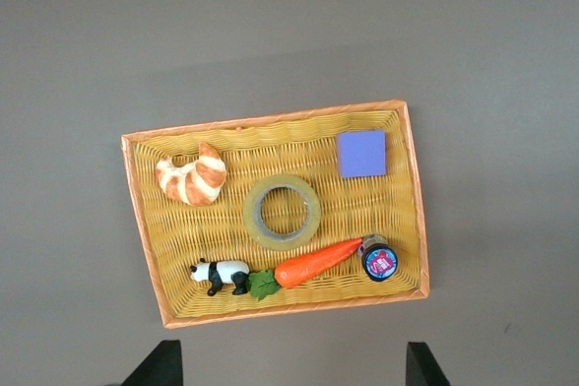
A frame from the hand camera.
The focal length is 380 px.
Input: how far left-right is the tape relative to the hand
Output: left: 4.7 centimetres
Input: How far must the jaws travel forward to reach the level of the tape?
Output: about 39.1 centimetres
